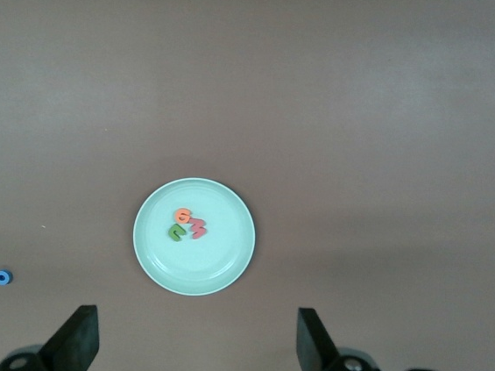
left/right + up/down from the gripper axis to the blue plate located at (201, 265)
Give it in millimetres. 21mm left and 114mm down
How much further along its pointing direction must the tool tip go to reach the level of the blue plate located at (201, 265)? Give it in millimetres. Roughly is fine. 406mm
